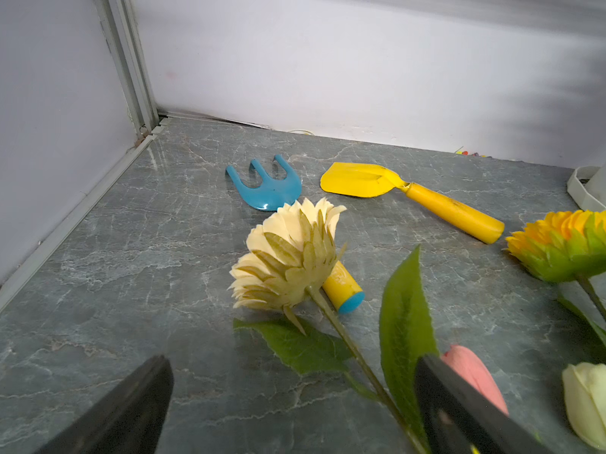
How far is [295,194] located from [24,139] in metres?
0.286

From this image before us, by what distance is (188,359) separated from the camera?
0.567ft

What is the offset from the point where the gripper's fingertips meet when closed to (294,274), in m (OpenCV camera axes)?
(0.000, -0.022, 0.062)

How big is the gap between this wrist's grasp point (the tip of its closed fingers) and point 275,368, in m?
0.093

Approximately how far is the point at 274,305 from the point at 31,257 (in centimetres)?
21.9

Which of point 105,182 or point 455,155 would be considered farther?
point 455,155

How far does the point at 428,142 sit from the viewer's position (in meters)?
0.451

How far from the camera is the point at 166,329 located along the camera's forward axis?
184 mm

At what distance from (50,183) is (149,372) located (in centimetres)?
31.6

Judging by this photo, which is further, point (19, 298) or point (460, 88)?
point (460, 88)

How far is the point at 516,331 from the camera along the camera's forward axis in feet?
0.732

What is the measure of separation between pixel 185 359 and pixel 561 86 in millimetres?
581

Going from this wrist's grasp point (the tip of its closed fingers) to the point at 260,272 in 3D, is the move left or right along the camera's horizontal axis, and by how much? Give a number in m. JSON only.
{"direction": "left", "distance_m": 0.021}

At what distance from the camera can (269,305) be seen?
171 mm

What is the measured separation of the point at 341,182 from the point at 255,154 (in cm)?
13.0

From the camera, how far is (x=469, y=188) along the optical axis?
1.189 feet

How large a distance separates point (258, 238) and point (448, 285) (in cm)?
19.1

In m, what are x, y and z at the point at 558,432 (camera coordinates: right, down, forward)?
(0.165, 0.125, 0.178)

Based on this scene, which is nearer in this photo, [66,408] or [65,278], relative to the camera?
[66,408]

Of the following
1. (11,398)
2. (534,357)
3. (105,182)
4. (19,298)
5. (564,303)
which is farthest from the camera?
(105,182)

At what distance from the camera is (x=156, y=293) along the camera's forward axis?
0.201 metres

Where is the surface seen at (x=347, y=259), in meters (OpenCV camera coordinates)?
(0.042, 0.030, 0.251)

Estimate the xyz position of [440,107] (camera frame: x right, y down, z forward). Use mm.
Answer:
(216, -178, 417)

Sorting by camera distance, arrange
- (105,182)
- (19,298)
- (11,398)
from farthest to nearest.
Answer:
(105,182)
(19,298)
(11,398)

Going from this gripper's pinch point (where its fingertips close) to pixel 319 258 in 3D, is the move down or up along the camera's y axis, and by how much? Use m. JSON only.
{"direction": "up", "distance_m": 0.030}

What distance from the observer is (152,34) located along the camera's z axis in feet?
1.222

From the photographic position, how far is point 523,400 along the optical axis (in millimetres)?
188
